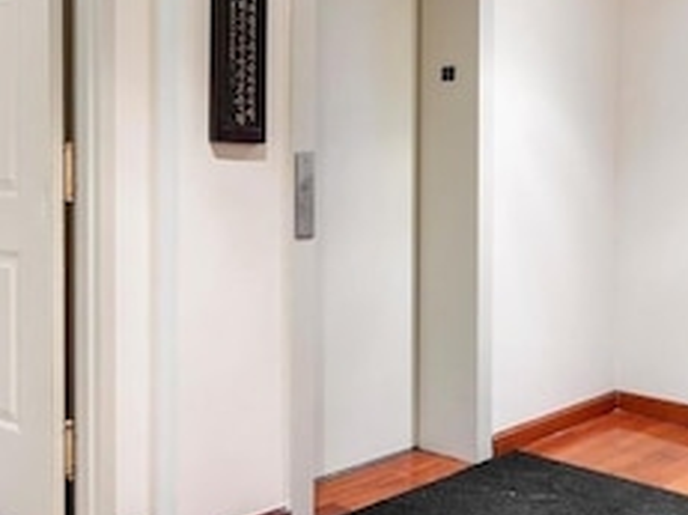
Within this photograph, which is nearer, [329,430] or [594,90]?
[329,430]

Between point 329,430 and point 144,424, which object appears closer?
point 144,424

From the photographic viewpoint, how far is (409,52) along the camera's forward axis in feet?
11.7

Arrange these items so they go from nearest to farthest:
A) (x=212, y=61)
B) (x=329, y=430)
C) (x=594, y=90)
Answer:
(x=212, y=61) < (x=329, y=430) < (x=594, y=90)

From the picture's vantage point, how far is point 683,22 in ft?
13.2

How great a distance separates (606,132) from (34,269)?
106 inches

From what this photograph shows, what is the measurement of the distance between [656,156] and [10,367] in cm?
288

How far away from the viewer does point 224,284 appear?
2587 mm

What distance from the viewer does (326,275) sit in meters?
3.34

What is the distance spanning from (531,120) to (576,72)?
40 centimetres

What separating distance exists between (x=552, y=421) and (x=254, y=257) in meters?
1.82

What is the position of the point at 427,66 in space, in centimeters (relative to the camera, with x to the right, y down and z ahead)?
(32, -75, 357)

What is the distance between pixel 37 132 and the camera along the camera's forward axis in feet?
8.03

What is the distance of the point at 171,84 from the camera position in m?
2.43

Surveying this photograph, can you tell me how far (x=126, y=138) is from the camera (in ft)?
7.99

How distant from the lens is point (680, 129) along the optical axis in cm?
406

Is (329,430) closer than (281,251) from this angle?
No

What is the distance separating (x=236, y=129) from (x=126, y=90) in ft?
1.06

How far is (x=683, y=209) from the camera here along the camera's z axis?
4074mm

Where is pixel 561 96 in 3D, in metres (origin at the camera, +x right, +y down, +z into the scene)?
(0.89, -0.68, 3.89)

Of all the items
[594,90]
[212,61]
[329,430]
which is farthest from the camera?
[594,90]

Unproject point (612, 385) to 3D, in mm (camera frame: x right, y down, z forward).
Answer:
(1188, 560, 4344)

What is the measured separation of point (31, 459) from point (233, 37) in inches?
51.7
